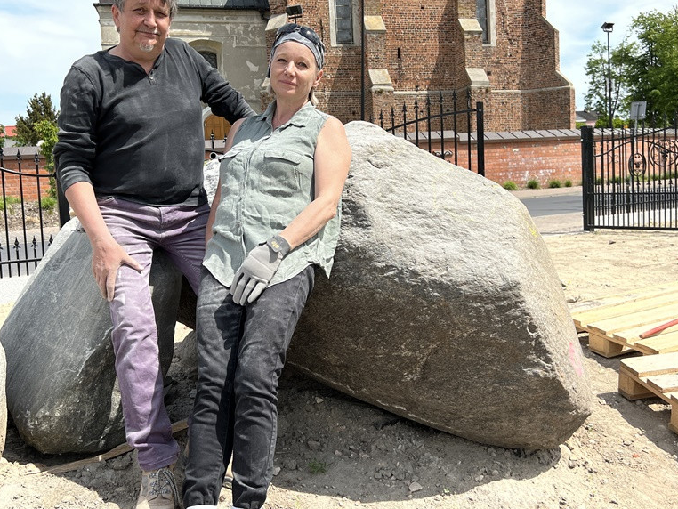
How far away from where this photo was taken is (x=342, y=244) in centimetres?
264

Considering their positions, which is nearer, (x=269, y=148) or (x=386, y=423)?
(x=269, y=148)

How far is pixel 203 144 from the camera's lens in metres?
2.93

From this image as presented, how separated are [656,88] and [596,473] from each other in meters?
39.4

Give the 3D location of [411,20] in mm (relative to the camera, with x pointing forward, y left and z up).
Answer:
(23860, -2810, 9055)

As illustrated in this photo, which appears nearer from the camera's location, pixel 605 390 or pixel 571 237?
pixel 605 390

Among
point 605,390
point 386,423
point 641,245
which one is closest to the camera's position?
point 386,423

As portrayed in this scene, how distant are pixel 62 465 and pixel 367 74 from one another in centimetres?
2150

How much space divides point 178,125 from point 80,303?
898 millimetres

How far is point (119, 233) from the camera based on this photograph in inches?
105

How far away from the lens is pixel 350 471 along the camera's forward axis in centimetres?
290

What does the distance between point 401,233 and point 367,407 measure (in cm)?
110

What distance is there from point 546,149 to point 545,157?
0.27 meters

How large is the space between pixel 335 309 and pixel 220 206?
2.17ft

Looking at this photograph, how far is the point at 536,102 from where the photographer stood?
24.6 metres

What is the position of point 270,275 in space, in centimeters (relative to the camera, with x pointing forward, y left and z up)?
(233, 25, -8)

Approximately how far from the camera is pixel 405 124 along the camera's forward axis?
29.2 ft

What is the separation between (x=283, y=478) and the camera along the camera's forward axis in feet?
9.33

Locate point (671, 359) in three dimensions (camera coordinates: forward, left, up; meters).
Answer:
(3.67, -1.93, -0.60)

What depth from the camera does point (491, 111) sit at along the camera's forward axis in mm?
24329

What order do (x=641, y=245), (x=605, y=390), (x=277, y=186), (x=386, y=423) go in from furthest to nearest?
(x=641, y=245), (x=605, y=390), (x=386, y=423), (x=277, y=186)

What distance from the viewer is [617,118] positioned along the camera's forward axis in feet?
149
